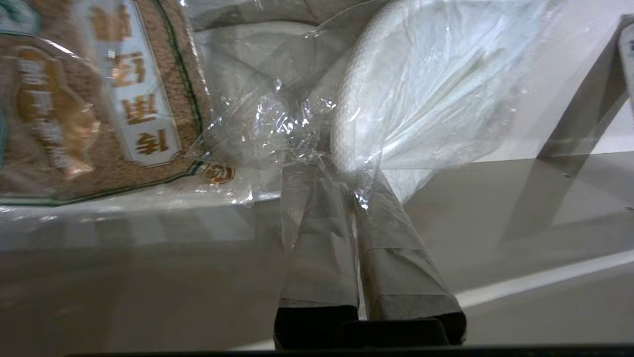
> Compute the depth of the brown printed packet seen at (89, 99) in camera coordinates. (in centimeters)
15.3 centimeters
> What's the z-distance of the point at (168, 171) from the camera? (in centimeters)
18.8 centimeters
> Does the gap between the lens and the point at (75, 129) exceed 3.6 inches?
yes
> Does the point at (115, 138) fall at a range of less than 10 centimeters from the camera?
no
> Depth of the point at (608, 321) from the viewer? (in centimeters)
20.6 centimeters
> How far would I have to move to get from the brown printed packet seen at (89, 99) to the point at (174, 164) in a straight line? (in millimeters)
52 millimeters
